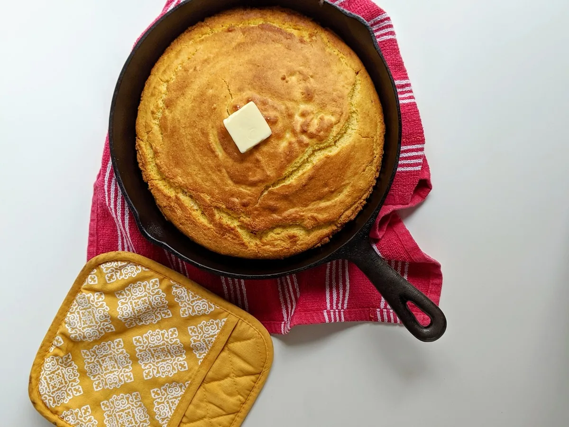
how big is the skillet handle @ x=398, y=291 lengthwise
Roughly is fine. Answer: 118 millimetres
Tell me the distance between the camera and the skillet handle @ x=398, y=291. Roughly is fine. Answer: 495 millimetres
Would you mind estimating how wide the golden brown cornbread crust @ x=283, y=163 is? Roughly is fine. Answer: 223 millimetres
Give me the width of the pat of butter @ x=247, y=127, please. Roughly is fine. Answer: 35 millimetres
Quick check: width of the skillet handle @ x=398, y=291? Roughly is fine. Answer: 26 millimetres
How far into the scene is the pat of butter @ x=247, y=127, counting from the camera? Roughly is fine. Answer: 453 millimetres
